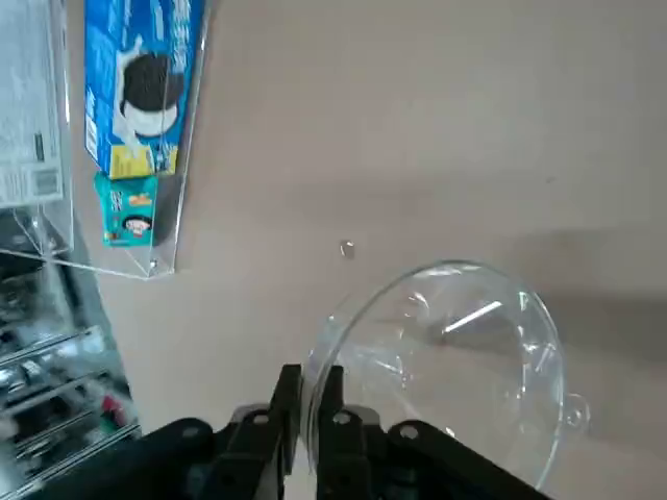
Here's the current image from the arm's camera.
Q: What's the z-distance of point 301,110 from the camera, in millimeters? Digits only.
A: 293
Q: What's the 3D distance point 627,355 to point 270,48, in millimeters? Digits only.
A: 298
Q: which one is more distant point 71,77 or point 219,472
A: point 71,77
